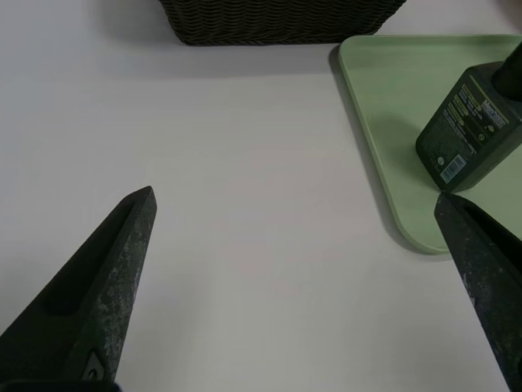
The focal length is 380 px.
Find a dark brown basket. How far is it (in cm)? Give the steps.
Location: (210, 22)
Edge pixels: (170, 22), (383, 22)
Apparent size = 383 - 170 = 213 px
Physical size ≈ 23.2 cm
Distance from the camera = focal length × physical size / apparent size = 380 × 23.2 / 213 = 41.4 cm
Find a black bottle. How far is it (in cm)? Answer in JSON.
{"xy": [493, 112], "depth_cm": 27.1}
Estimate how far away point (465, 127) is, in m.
0.299
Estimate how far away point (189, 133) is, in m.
0.352
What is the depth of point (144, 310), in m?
0.271
